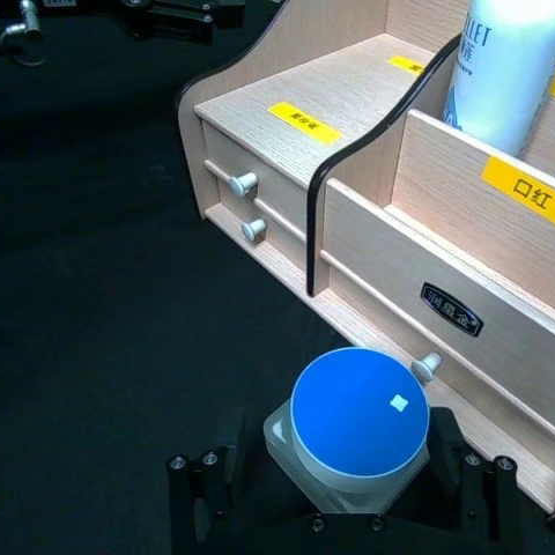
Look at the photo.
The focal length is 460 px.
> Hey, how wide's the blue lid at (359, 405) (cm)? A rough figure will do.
5cm
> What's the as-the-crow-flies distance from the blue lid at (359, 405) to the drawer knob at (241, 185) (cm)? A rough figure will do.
14cm
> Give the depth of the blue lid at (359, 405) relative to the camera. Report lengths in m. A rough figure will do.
0.18m
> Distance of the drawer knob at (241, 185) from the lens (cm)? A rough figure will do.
25cm
